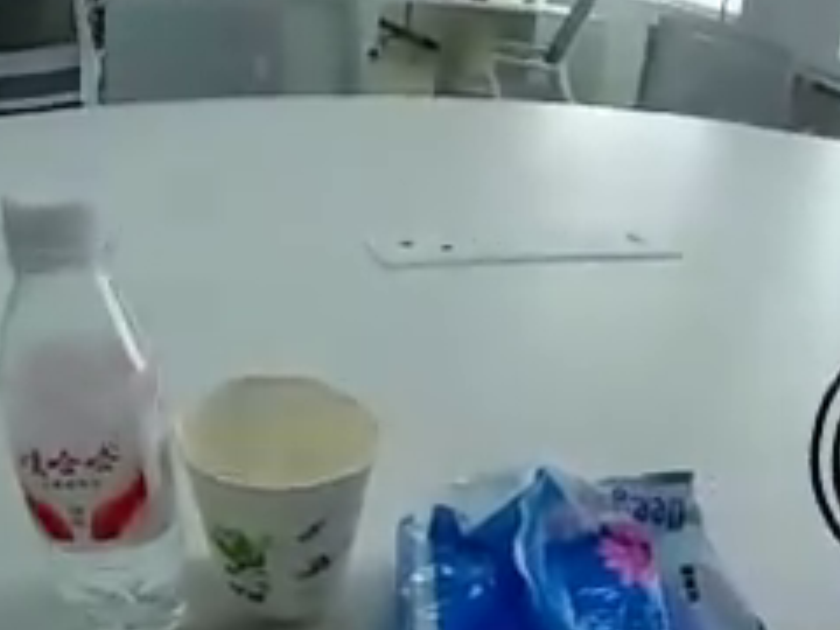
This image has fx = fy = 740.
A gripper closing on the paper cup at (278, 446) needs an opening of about 5.8 cm.
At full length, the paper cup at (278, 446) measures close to 9.4 cm.
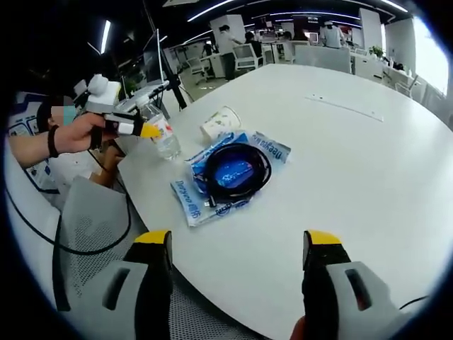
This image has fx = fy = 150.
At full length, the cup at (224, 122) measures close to 9.0 cm.
